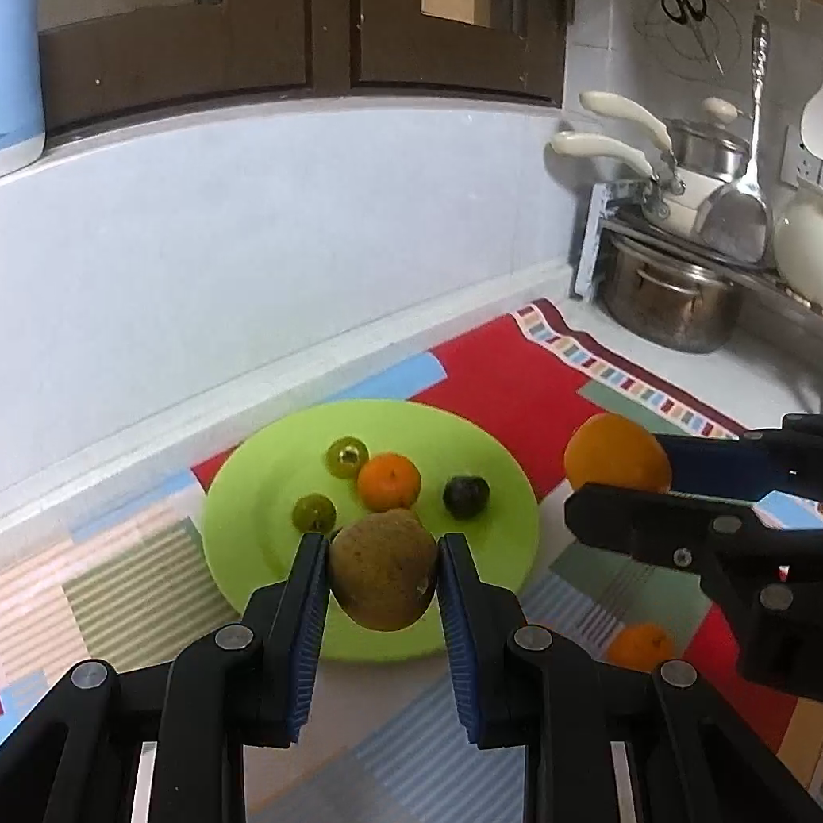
Question: i need to know: does the lime green plate at column 249, row 534 go farther from the camera or closer to the camera when it's moved to the orange fruit at column 610, row 451?
Answer: Closer.

Question: From the camera's point of view, does the steel pot at column 672, row 301 need to move closer or farther to get to the lime green plate at column 249, row 534?
Answer: Closer.

Question: Please say whether the steel pot at column 672, row 301 appears left or right of the brownish-green fruit at column 381, row 555 in the photo.
Answer: Right.

Question: When the lime green plate at column 249, row 534 is moved over to the brownish-green fruit at column 381, row 555, does it end up farther from the camera or closer to it?
Answer: Closer.

Question: Measured against the lime green plate at column 249, row 534, does the brownish-green fruit at column 381, row 555 sit left or right in the frame?
Answer: Right.

